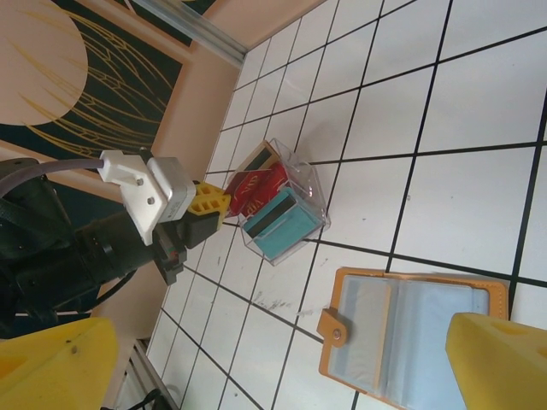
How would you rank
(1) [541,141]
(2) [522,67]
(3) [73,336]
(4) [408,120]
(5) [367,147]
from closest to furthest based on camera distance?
(3) [73,336], (1) [541,141], (2) [522,67], (4) [408,120], (5) [367,147]

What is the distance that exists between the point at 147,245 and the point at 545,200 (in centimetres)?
31.2

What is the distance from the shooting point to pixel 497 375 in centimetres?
7.3

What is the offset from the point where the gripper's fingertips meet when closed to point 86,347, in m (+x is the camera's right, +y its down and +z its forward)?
(-0.047, -0.001, -0.012)

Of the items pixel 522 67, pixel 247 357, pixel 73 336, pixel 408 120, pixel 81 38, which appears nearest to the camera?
pixel 73 336

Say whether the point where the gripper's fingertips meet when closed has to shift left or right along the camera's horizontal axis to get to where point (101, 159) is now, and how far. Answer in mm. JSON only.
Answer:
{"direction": "left", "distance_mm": 133}

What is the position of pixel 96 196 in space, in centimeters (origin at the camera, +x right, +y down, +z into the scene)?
(-36.5, -2.6, 69.1)

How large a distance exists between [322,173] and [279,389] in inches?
10.04

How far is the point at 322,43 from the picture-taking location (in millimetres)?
524

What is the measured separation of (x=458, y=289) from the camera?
0.242 metres

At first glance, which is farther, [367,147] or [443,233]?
[367,147]

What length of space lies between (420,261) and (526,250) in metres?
0.077

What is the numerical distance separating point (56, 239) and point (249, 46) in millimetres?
690

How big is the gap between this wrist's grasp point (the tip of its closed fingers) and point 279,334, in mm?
322

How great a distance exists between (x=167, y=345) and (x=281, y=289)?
1.093 feet

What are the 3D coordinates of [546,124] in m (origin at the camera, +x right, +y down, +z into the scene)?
(0.198, -0.061, 0.242)

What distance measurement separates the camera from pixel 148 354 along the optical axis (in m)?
0.680

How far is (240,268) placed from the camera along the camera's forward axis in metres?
0.508

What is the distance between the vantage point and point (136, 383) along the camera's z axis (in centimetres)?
67.0

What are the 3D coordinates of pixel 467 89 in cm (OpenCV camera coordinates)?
(17.5, -10.7, 30.1)

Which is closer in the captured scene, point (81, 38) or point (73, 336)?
point (73, 336)

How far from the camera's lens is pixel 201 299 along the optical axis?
0.575m

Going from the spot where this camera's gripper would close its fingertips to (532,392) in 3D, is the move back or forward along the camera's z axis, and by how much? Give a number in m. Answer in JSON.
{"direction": "back", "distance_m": 0.029}

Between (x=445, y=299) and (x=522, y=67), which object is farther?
(x=522, y=67)

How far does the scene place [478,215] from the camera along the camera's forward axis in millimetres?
260

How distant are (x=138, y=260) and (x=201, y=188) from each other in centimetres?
9.7

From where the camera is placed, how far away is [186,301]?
2.019 feet
